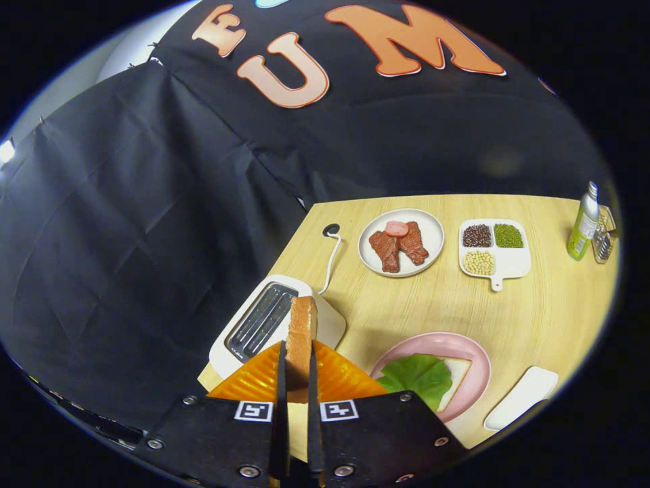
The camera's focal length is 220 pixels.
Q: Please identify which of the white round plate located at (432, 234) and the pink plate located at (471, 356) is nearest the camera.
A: the pink plate
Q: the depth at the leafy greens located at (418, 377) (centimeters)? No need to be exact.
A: approx. 25 centimeters
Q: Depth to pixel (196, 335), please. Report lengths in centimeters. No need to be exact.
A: approx. 78 centimeters
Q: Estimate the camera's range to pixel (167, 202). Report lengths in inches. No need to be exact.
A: approx. 28 inches
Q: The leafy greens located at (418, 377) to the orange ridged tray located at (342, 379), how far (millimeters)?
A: approx. 257 millimeters
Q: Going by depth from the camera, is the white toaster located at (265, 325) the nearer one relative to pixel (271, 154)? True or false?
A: true
